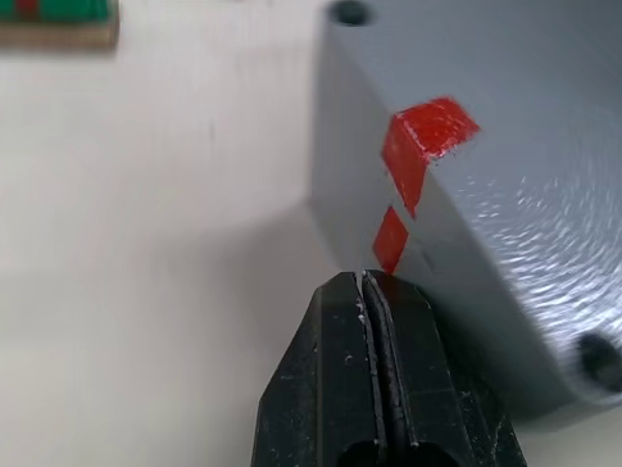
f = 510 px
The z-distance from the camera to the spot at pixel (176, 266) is 11.9 centimeters.
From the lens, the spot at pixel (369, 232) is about 9.4 centimeters away.
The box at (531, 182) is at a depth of 7.2 centimeters.
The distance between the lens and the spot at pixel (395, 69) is 8.2 centimeters.
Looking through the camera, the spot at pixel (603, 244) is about 6.9 centimeters away.
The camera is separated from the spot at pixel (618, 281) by 6.7 centimeters.
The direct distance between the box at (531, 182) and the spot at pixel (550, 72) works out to 2.3 centimeters.
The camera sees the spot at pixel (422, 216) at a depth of 7.6 centimeters.
